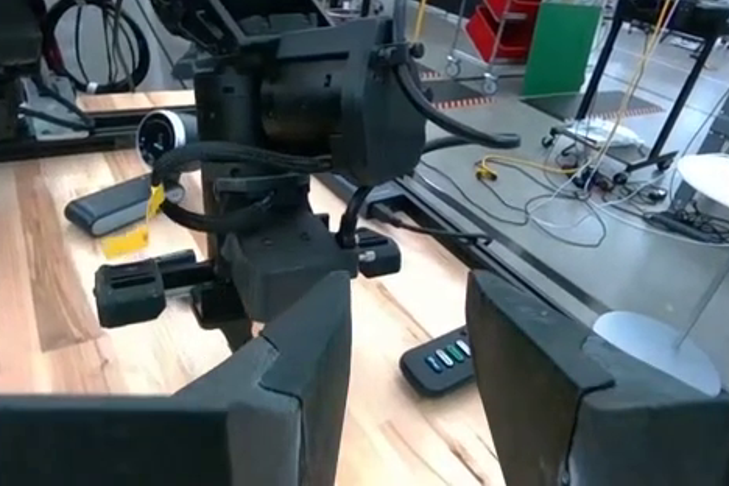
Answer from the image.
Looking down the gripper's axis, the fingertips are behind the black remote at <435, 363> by 20.1cm.
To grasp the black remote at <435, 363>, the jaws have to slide right.
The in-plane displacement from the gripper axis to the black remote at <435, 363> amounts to 4.4cm right and 17.3cm down.
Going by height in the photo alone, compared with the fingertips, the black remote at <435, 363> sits lower.
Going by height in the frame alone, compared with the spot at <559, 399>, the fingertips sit higher.
